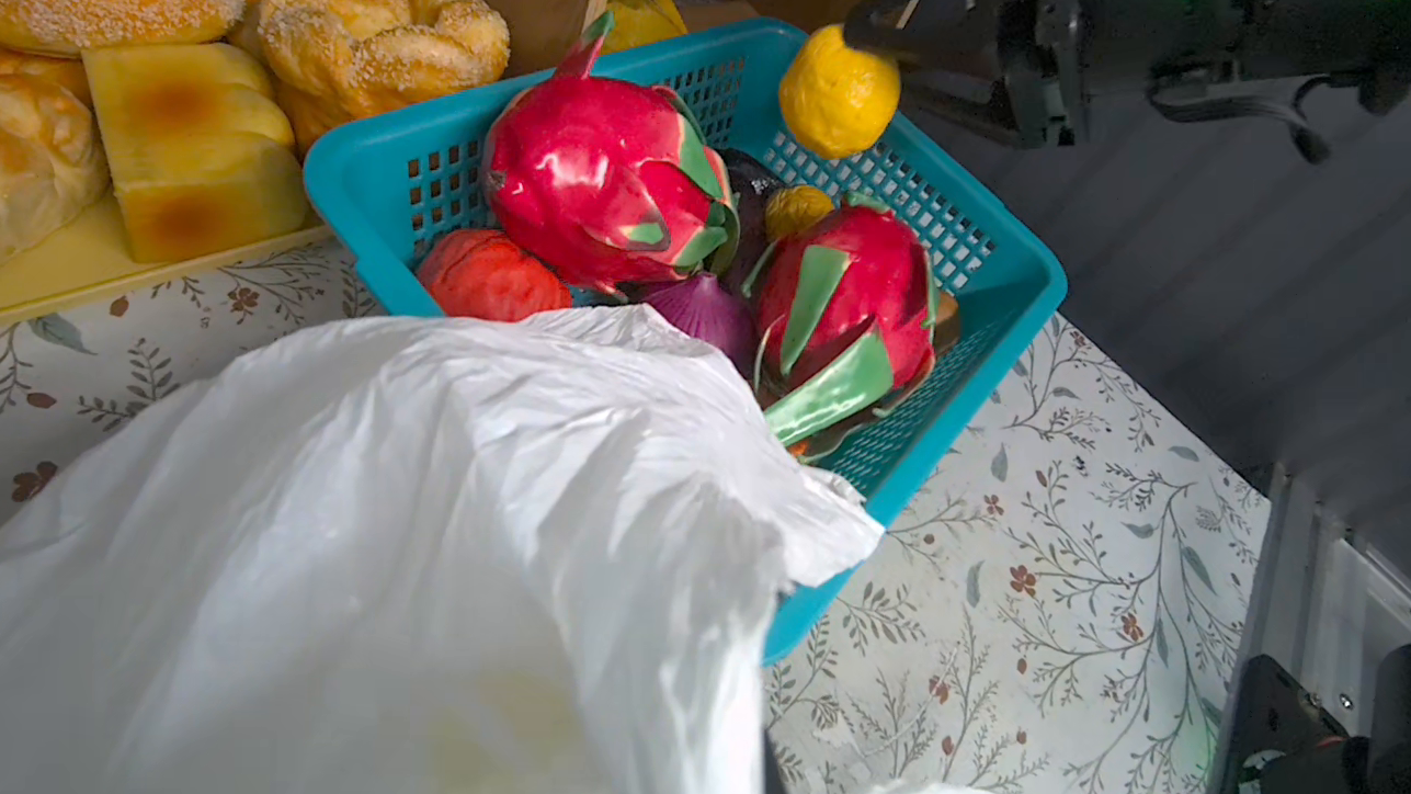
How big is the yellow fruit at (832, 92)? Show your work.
True span ≈ 5.3 cm
Opposite edges: (791, 65), (886, 129)
Span in pixels = √((886 - 791)² + (129 - 65)²) = 115 px
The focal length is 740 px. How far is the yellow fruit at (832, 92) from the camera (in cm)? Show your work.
Depth = focal length × true span / span in pixels = 740 × 5.3 / 115 = 34.1 cm
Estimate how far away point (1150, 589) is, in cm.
48.4
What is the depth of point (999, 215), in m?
0.469
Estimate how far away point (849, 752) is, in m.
0.346
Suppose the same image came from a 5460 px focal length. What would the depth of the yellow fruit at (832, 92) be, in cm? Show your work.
Depth = focal length × true span / span in pixels = 5460 × 5.3 / 115 = 251.6 cm
